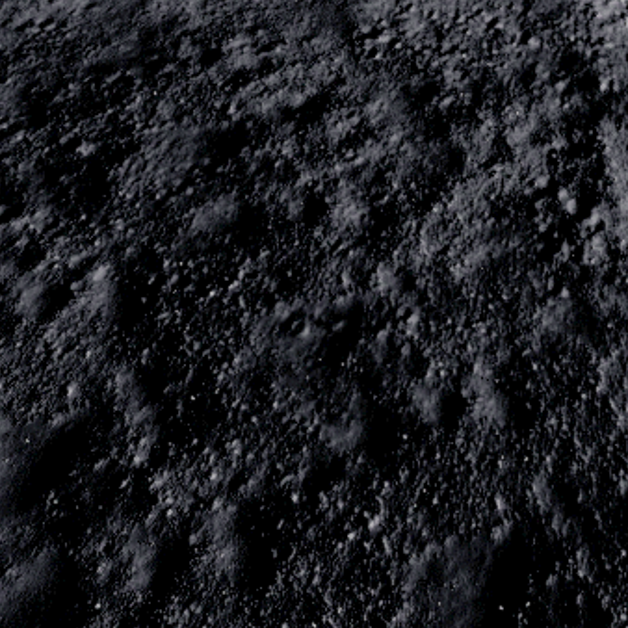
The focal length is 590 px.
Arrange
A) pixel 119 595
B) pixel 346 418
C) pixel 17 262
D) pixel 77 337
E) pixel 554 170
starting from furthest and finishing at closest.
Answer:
pixel 554 170
pixel 17 262
pixel 77 337
pixel 346 418
pixel 119 595

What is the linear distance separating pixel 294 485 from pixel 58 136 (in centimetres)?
706

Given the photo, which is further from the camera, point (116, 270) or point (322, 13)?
point (322, 13)

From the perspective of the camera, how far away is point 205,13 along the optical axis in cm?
1268

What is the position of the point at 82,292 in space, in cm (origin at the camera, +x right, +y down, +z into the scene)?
(-323, -26, 912)

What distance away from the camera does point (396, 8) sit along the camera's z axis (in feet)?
44.8

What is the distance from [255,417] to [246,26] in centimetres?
841

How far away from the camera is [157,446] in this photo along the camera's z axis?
793 centimetres

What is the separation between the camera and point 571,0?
50.0 feet

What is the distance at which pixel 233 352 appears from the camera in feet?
28.6

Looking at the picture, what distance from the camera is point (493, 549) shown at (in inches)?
286

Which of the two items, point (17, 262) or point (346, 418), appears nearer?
point (346, 418)

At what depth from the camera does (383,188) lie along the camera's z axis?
34.9ft

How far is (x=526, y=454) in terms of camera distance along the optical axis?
8.02m

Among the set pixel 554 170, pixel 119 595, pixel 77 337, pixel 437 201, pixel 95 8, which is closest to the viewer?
pixel 119 595

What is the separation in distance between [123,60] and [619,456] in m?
10.9

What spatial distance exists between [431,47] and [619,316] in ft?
23.9

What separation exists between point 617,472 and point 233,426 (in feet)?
17.9

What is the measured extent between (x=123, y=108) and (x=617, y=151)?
9708mm

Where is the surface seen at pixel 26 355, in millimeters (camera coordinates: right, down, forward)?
(-3762, 602, 8565)

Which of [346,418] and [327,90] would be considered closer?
[346,418]

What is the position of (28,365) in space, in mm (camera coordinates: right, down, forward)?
(-3712, 721, 8495)

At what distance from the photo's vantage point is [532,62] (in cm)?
1338
